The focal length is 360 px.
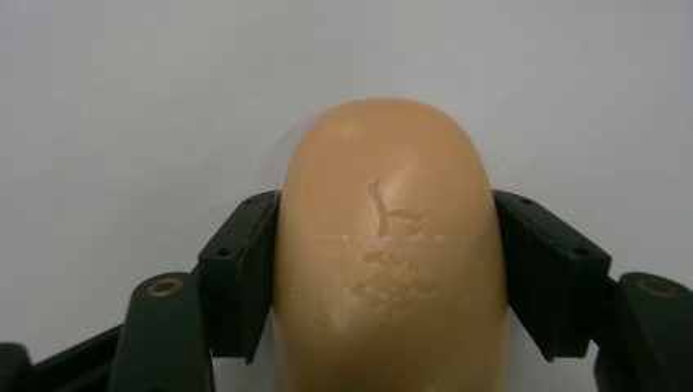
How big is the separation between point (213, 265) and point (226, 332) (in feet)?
0.045

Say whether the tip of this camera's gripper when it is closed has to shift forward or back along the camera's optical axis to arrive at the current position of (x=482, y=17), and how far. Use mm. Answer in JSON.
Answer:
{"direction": "forward", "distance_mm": 20}

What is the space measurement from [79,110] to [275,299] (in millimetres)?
104

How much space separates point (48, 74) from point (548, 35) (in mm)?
184

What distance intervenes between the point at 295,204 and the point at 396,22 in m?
0.091

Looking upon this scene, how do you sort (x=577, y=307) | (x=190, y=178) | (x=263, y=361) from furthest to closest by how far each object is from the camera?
(x=190, y=178) → (x=263, y=361) → (x=577, y=307)

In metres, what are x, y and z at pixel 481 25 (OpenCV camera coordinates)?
(0.051, -0.064, 0.133)

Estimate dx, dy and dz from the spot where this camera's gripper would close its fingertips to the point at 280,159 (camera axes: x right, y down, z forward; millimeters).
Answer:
(-31, -20, 3)

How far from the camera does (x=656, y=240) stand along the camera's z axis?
0.350 ft

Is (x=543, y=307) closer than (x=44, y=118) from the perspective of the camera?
Yes

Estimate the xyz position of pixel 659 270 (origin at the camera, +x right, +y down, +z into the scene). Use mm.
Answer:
(92, 22, 104)

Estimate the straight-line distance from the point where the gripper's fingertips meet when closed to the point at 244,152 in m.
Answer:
0.049

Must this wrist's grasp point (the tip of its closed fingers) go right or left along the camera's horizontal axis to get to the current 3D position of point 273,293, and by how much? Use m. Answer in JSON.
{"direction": "left", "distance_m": 0.026}

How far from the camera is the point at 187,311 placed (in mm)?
57

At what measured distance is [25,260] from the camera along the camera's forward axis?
0.107 meters

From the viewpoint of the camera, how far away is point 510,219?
0.268ft

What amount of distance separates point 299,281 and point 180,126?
7.9cm

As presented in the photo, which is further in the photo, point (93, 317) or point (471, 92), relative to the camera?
point (471, 92)

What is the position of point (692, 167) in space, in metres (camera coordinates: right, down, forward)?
(0.112, -0.009, 0.114)

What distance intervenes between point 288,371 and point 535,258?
0.185 ft

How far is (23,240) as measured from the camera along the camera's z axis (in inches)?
4.29

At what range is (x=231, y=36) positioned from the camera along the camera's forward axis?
0.132 m

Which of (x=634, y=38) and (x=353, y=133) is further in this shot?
(x=634, y=38)

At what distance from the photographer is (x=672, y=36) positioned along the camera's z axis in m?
0.130

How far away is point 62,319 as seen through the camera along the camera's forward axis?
102mm

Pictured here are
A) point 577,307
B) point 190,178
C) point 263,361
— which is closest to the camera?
point 577,307

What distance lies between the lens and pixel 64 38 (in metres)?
0.133
